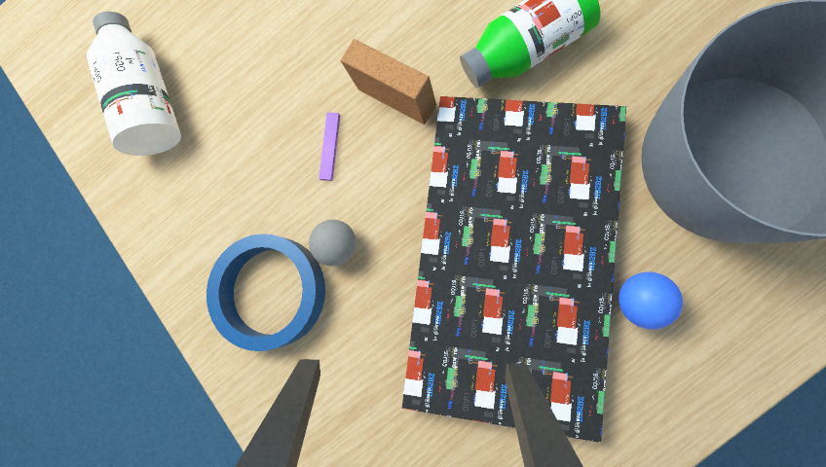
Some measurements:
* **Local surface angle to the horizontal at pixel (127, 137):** 90 degrees
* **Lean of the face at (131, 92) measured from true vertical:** 62 degrees
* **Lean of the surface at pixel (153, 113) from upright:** 36 degrees
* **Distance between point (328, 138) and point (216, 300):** 17 cm
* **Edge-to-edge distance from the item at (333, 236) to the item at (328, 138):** 4 cm
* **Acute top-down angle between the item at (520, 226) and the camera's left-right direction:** 83 degrees
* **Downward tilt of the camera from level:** 78 degrees
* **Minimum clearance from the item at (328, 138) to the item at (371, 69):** 3 cm
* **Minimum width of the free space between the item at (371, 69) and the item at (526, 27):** 3 cm
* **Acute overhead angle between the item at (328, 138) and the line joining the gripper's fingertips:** 86 degrees
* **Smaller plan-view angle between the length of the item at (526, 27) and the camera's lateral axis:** 31 degrees
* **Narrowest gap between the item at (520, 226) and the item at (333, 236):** 6 cm
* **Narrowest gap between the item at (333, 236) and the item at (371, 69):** 11 cm
